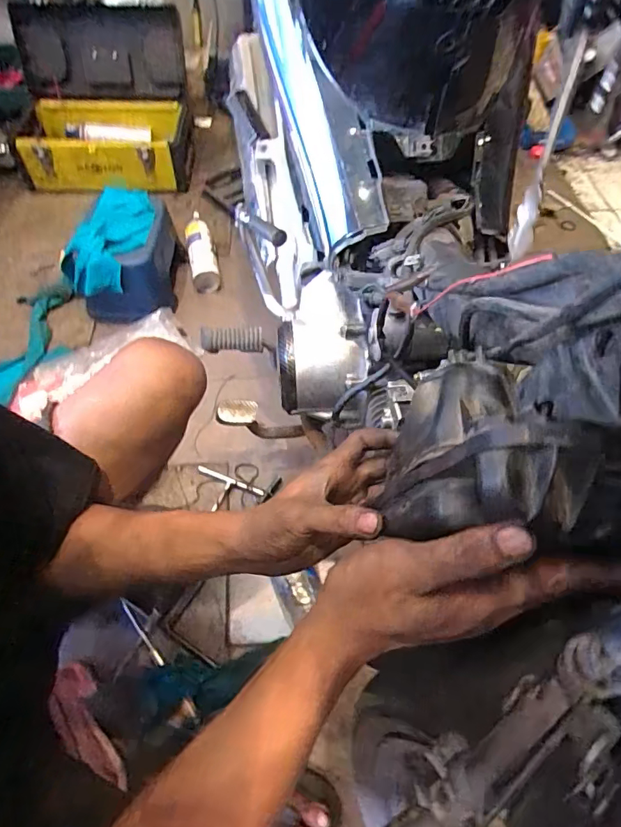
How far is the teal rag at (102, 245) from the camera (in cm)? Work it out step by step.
Endpoints: (136, 189), (82, 297)
Actual span ≈ 27.1 cm
Apparent span = √((136 − 82)² + (297 − 189)²) = 121 px
Focal length ≈ 480 px
Distance = focal length × actual span / apparent span = 480 × 27.1 / 121 = 107.5 cm
